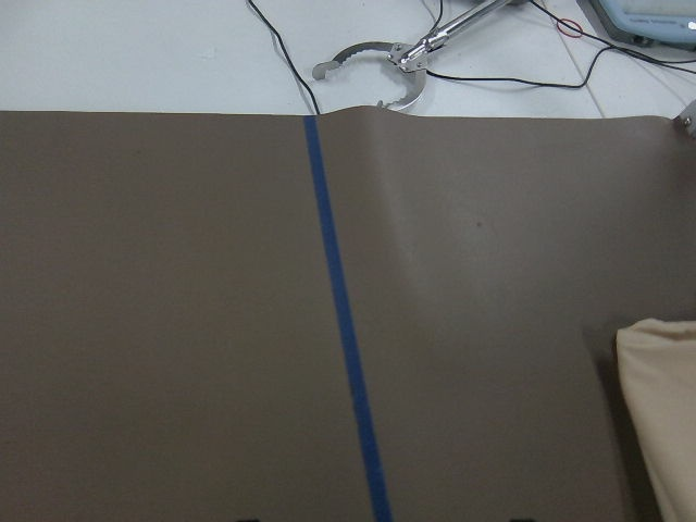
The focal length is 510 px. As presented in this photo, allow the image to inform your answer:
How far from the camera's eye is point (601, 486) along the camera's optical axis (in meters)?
0.312

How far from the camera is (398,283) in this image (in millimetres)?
360

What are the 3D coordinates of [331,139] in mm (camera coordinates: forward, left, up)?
(416, 14, 102)

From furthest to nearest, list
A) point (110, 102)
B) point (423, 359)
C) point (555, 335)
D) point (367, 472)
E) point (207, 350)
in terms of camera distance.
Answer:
point (110, 102), point (555, 335), point (423, 359), point (207, 350), point (367, 472)

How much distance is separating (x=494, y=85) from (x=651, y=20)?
0.297 meters

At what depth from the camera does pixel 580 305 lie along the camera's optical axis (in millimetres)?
377

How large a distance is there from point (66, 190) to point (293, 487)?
0.827 ft

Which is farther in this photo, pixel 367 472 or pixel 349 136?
pixel 349 136

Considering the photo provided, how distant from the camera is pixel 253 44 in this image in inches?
23.98

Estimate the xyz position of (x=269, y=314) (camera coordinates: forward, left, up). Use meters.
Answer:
(0.333, 0.052, -0.033)

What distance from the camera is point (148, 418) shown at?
290 millimetres

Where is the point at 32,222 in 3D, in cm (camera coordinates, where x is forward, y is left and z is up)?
(33.7, 21.2, 2.8)

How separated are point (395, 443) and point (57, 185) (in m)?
0.288

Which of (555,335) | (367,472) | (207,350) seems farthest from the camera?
(555,335)

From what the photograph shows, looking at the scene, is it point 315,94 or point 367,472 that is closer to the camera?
point 367,472

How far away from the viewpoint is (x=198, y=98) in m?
0.552

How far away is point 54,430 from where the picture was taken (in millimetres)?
280

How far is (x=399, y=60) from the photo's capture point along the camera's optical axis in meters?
0.615

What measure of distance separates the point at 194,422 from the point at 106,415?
4.9 cm

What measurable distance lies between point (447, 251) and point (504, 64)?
0.409 metres

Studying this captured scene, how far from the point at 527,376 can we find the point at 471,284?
0.244 feet

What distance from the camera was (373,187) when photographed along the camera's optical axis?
0.399 metres

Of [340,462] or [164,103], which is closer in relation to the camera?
[340,462]
